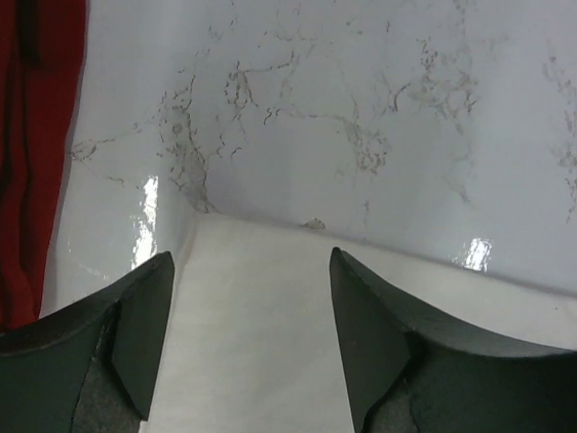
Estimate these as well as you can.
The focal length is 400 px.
[request] How far should I advance the hand so its fingertips are level with the cloth at (3, 25) in mm? Just the number.
[reply] 56
[request] Is the cloth at (3, 25) found on the right side of the jaws from the camera's view? Reply YES or NO.
[reply] NO
